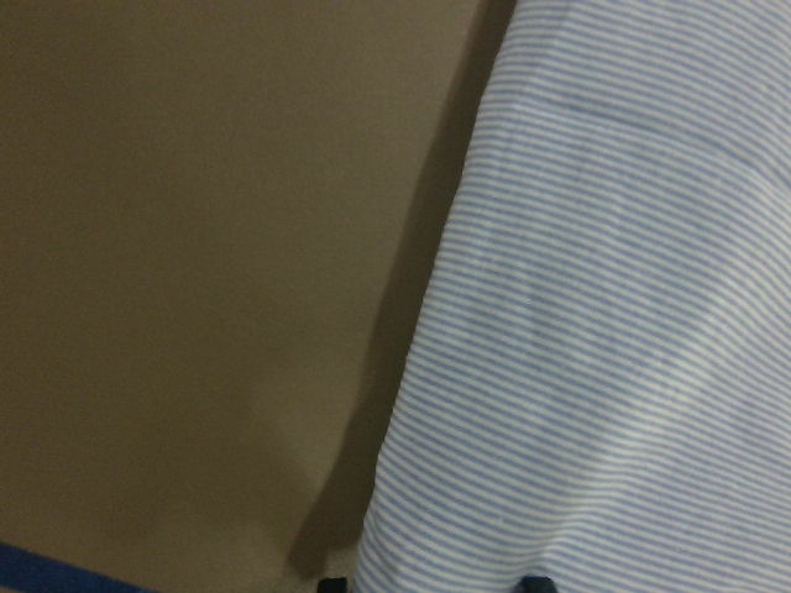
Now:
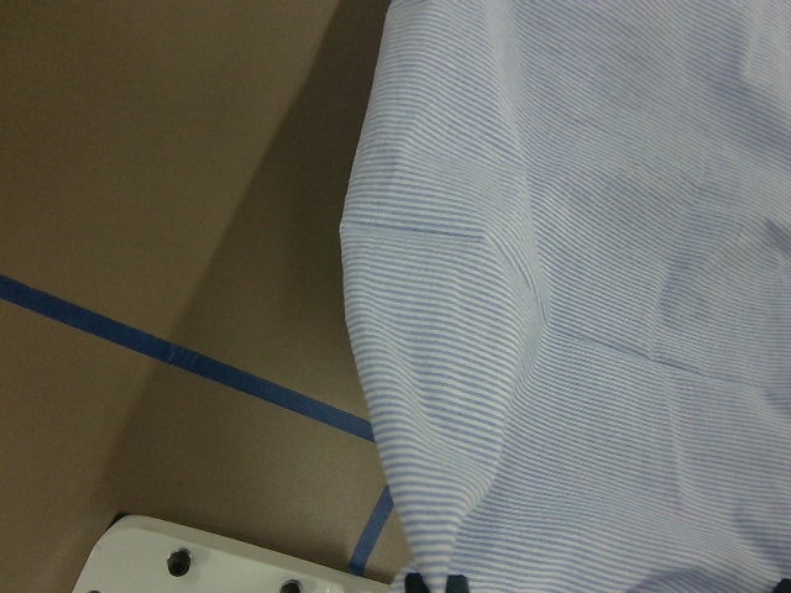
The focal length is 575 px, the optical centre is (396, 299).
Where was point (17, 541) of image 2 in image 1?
out of view
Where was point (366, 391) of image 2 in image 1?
moved
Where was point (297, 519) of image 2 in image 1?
out of view
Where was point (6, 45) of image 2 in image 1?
out of view
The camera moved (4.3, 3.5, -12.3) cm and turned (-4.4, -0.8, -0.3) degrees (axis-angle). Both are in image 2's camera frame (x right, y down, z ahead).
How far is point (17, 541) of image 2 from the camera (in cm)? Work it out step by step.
Match in image 1: out of view, so can't triangulate
Depth ~ 25.1 cm
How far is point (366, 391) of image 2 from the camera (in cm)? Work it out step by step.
Match in image 1: it moved, so can't triangulate
Depth ~ 19.1 cm
